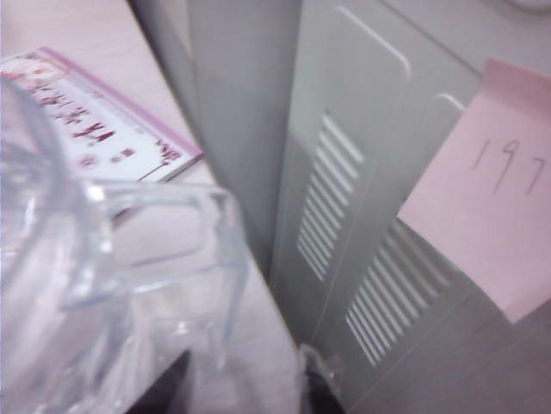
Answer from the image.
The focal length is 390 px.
fingertip-to-plastic mug located at (x=104, y=285) lateral offset	6.2 centimeters left
the plastic mug located at (x=104, y=285) depth along approach from fingertips	5.5 centimeters
